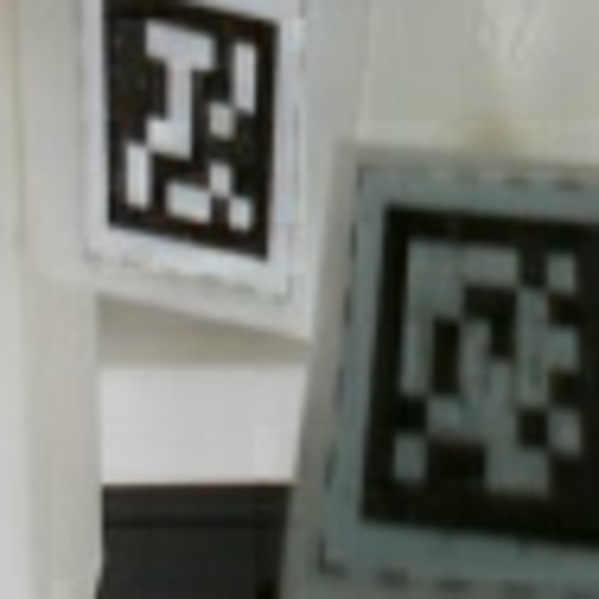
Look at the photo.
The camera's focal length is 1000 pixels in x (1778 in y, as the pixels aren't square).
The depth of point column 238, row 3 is 11.4 cm.
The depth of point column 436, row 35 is 11.0 cm.
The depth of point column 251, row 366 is 22.4 cm.
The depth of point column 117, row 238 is 12.9 cm.
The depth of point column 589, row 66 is 10.8 cm.
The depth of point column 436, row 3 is 10.8 cm.
